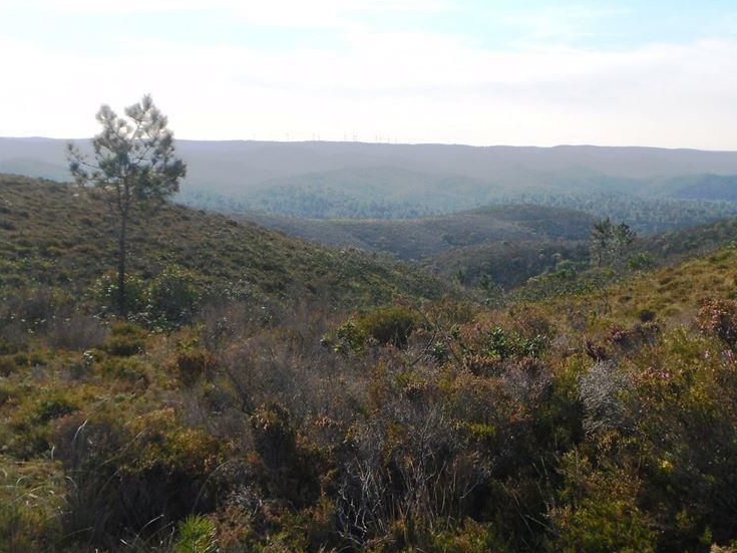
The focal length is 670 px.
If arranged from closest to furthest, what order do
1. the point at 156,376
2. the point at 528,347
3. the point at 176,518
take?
the point at 176,518, the point at 528,347, the point at 156,376

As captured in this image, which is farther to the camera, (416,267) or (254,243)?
(416,267)

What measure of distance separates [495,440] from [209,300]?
1684 cm

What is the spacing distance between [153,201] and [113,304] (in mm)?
4615

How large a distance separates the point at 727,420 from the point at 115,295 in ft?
62.7

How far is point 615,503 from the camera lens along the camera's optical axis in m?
3.49

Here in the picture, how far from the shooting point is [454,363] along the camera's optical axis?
6259mm

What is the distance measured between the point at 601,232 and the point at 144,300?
37.8m

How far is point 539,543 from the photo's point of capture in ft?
12.0

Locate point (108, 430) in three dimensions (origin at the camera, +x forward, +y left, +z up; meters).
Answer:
(4.95, 1.80, -1.08)

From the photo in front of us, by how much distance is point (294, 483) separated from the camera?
441 centimetres

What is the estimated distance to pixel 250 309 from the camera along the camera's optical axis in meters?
14.8

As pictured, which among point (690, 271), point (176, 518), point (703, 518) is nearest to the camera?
point (703, 518)

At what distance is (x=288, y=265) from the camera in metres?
29.9

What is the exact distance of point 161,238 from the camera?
29.9 meters

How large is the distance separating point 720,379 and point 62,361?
948 centimetres

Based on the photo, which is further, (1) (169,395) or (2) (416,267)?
(2) (416,267)

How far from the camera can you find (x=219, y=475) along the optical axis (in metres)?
4.61

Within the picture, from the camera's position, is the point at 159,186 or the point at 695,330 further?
the point at 159,186

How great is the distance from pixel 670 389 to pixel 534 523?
1110mm

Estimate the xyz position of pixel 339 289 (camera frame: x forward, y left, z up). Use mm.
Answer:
(26903, 1077, -530)

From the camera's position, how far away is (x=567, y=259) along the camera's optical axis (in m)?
60.6

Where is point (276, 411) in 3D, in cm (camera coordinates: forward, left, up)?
(495, 65, -98)
